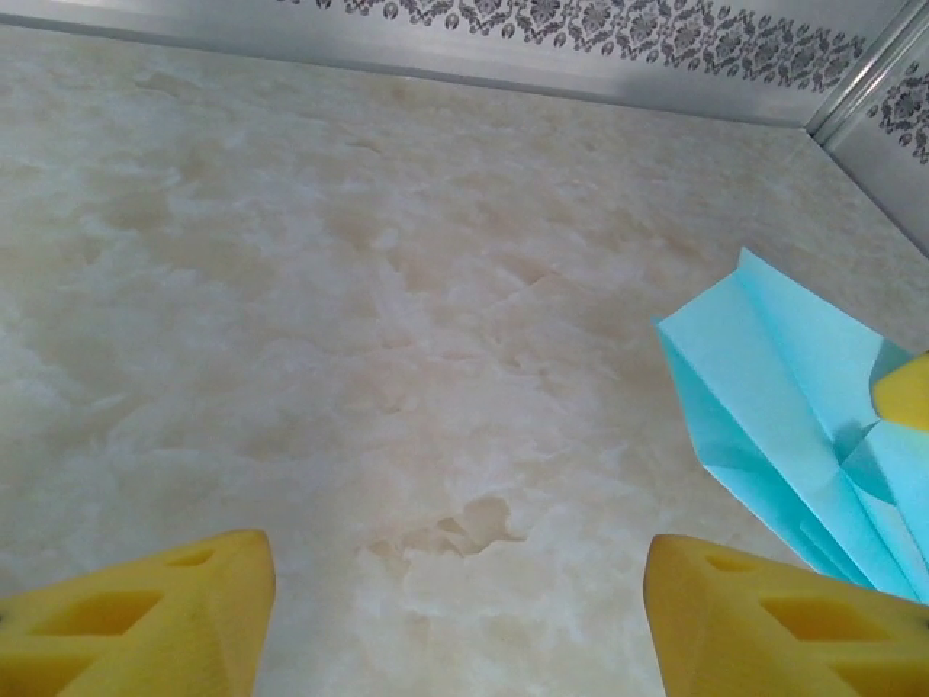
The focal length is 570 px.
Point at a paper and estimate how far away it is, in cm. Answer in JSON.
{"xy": [775, 369], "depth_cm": 25.5}
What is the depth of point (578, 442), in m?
0.337
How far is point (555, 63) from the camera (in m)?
0.598
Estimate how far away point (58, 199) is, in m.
0.338
